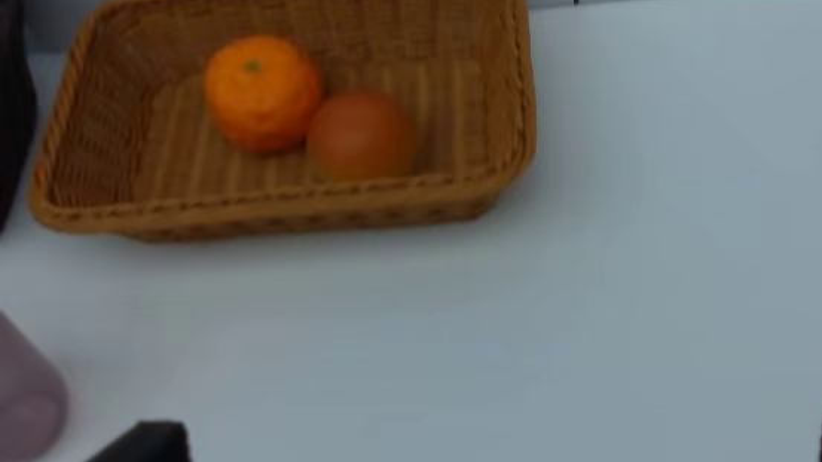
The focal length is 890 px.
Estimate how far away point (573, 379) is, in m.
0.49
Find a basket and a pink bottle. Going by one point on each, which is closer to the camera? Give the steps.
Basket: pixel (137, 164), depth ≈ 59.9 cm
Pink bottle: pixel (31, 384), depth ≈ 47.6 cm
Depths: 47.6 < 59.9
Closer to the camera: pink bottle
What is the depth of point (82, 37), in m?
0.59
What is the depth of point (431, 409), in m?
0.49
